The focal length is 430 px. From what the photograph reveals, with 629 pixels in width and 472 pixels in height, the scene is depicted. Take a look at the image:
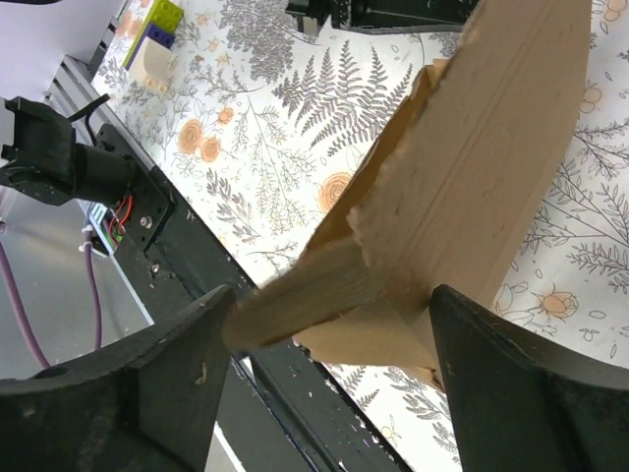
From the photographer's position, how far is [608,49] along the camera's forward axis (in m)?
0.258

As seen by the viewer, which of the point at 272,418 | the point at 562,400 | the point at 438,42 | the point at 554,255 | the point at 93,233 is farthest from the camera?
the point at 93,233

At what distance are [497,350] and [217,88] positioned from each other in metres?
0.446

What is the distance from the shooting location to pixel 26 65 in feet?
2.191

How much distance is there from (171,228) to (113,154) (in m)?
0.118

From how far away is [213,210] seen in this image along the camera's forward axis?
1.458 feet

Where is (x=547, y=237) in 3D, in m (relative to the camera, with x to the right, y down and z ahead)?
(0.150, 0.001, 0.264)

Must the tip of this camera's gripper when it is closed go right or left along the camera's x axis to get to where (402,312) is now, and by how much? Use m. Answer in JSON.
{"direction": "right", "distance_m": 0.022}

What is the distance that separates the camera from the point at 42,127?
1.386 ft

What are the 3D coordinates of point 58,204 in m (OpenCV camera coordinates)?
(-0.277, -0.035, 0.472)

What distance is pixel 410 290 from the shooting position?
13.8 cm

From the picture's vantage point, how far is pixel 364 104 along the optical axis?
1.171 ft

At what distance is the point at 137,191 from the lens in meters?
0.512

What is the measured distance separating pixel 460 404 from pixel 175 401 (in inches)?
2.90

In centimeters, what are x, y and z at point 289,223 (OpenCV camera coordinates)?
(-2.2, -1.1, 38.5)

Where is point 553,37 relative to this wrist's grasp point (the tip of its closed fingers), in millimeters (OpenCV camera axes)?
(88, -99, 15)

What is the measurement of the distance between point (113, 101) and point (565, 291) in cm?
58.4

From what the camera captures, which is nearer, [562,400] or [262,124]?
[562,400]

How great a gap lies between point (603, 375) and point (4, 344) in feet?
2.673

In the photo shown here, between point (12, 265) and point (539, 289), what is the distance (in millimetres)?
761

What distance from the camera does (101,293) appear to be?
0.537 metres

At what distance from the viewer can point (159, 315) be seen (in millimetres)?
464

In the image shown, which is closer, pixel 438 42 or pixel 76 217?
pixel 438 42

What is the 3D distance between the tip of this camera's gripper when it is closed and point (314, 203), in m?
0.228

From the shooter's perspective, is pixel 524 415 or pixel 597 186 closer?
pixel 524 415

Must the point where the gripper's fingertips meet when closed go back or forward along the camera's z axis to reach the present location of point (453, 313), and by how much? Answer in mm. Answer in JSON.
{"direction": "back", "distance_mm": 30}

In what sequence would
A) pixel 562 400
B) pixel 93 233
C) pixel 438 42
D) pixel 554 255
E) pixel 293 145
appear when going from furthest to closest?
pixel 93 233
pixel 293 145
pixel 438 42
pixel 554 255
pixel 562 400
